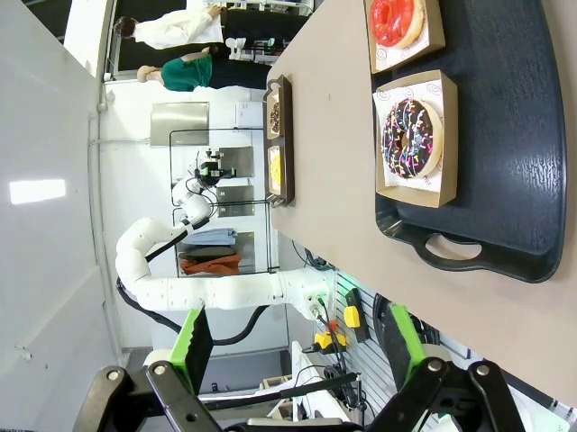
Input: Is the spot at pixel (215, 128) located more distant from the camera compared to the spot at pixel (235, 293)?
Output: Yes
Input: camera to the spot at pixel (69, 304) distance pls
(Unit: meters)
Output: 2.74 metres
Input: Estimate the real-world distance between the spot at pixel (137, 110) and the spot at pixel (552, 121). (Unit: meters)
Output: 4.75 metres
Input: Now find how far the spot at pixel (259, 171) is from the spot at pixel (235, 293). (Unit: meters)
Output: 3.71 metres
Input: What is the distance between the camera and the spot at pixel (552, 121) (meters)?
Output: 0.20 metres
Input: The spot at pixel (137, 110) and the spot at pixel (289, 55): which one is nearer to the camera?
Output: The spot at pixel (289, 55)
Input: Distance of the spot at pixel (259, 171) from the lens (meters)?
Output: 4.57 metres
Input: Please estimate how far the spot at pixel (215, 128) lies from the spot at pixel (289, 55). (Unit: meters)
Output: 3.75 metres
